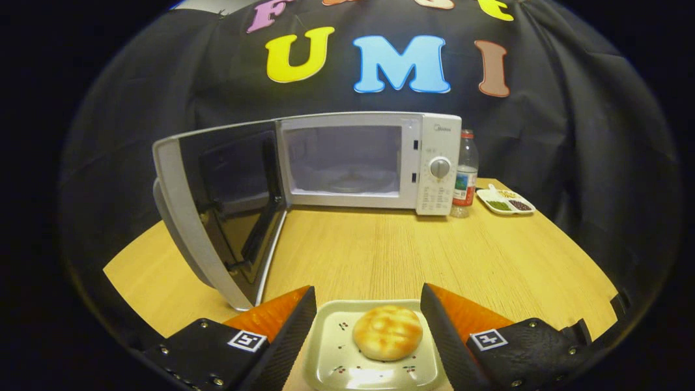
From where the picture was taken, the point at (363, 136) is about 415 millimeters away.
Comparing the point at (469, 265) with the point at (268, 58), the object at greater depth is the point at (268, 58).
Along the viewing axis, the point at (335, 221) lies beyond the point at (261, 334) by 367 millimeters.
The vector from the point at (335, 221) to the point at (261, 334) has a length of 368 millimeters.
The point at (465, 55) sits 524 millimeters from the camera.
The depth of the point at (423, 95) is 641 millimeters.
